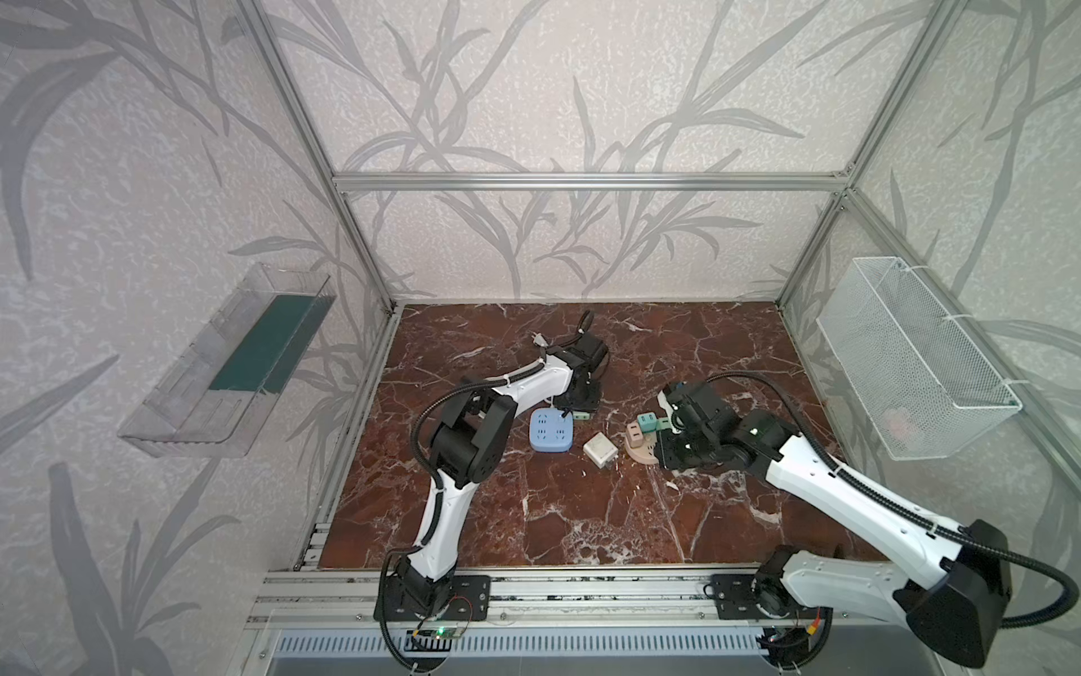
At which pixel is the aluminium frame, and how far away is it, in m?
(478, 599), 0.747 m
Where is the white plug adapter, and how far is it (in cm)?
(599, 448), 91.5 cm
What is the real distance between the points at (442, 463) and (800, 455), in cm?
47.5
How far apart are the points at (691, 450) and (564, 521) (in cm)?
34.1
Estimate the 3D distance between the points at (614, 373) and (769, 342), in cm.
45.0
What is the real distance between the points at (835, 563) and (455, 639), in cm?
62.0
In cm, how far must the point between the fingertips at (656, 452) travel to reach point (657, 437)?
10.5
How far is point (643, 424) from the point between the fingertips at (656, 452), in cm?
12.4
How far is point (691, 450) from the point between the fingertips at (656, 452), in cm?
14.4
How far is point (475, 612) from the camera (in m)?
0.73
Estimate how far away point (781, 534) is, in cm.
83.0
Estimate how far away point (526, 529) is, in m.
0.83
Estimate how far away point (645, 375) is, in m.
1.08
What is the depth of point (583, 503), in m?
0.87
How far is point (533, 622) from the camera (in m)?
0.73
